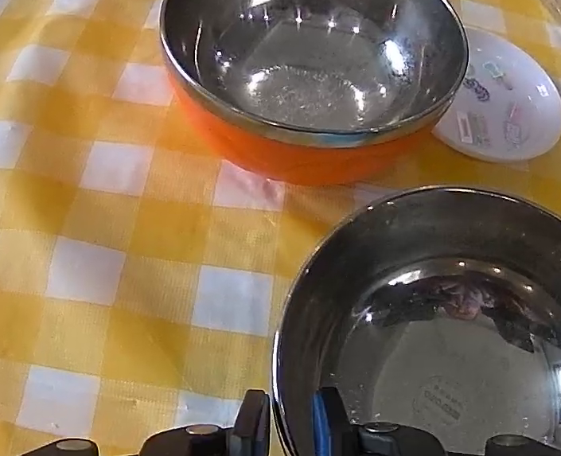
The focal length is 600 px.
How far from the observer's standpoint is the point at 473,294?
0.20 meters

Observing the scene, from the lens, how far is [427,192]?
0.626ft

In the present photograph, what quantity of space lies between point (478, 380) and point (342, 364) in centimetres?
4.8

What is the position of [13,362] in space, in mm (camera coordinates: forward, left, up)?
(217, 107, -53)

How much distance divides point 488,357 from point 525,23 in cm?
26.4

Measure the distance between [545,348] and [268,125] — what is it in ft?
0.41

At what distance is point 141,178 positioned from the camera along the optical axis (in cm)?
26.7

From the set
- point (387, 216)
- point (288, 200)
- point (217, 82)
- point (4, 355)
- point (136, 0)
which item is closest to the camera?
point (387, 216)

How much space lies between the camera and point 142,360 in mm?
224

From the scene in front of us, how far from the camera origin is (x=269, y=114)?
0.785ft

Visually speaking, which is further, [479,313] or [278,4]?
[278,4]

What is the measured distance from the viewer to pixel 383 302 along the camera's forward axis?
19.9cm

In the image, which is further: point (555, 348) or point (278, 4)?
point (278, 4)

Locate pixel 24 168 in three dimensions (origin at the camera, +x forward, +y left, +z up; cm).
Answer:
(26.0, 12.0, 2.9)

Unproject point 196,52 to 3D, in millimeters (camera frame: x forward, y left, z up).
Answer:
(238, 35, 73)

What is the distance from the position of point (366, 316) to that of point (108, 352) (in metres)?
0.10

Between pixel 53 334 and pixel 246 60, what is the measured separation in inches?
5.55

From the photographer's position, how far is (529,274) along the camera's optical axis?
0.20 m

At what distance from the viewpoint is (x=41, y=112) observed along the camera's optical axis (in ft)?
0.91

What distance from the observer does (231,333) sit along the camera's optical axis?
0.767 ft

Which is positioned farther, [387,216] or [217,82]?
[217,82]

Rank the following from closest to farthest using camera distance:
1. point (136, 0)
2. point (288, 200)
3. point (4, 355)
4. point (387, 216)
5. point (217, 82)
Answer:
point (387, 216) → point (4, 355) → point (217, 82) → point (288, 200) → point (136, 0)
